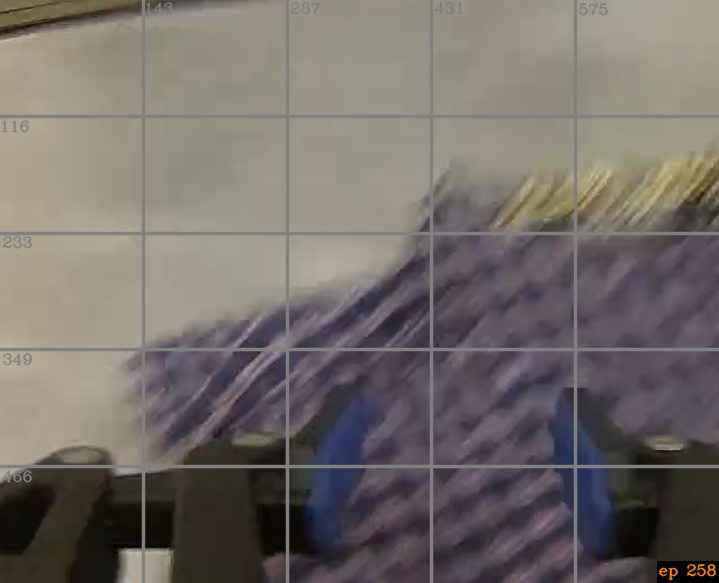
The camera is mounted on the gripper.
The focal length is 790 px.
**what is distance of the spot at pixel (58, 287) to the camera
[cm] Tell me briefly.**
The depth is 33.9 cm.

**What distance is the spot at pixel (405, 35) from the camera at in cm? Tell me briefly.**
About 51.9 cm.

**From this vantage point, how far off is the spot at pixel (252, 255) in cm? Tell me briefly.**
Maybe 35.0 cm.

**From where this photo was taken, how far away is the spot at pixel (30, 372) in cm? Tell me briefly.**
Its depth is about 30.1 cm.

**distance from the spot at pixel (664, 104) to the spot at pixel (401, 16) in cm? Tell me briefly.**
Straight line: 20.8 cm.

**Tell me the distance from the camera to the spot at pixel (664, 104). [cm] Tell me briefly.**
43.8 cm, roughly.

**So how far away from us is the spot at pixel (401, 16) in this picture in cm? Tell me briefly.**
I'd say 54.9 cm.

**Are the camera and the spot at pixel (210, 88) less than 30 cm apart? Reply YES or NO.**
NO

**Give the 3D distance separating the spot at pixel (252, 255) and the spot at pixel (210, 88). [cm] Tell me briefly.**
Somewhere around 16.8 cm.

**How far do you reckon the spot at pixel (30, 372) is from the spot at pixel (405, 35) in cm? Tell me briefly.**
Around 34.2 cm, point to point.

